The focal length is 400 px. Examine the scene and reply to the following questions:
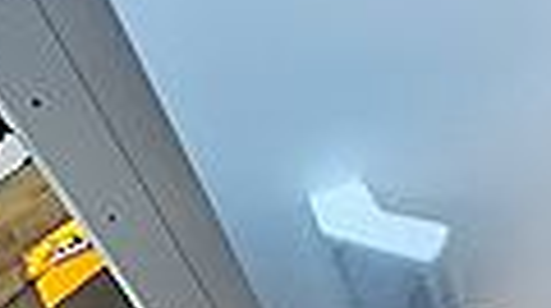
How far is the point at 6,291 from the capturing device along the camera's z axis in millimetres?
1829

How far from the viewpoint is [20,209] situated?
8.218ft

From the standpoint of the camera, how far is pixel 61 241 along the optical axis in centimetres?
201.5

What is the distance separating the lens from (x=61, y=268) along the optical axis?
1.852 meters

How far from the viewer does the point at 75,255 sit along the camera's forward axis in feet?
6.259

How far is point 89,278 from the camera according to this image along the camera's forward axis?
1.745 m

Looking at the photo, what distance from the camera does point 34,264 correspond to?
1941 millimetres
